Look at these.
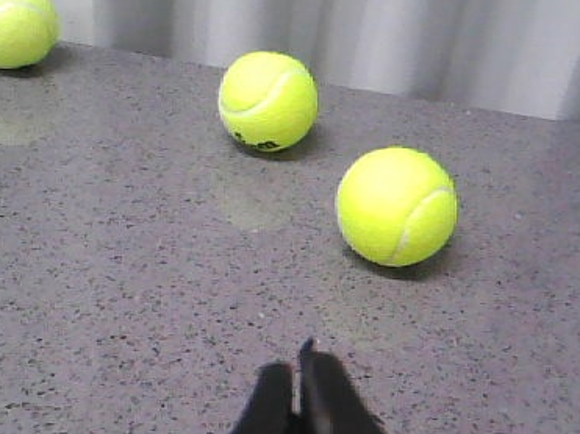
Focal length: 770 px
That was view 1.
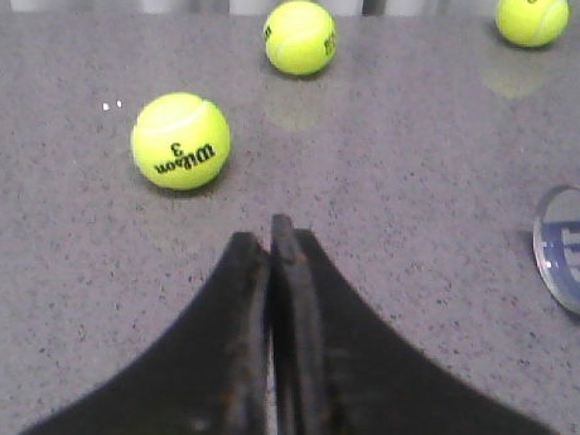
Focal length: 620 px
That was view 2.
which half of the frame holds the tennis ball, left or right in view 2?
left

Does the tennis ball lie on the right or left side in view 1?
right

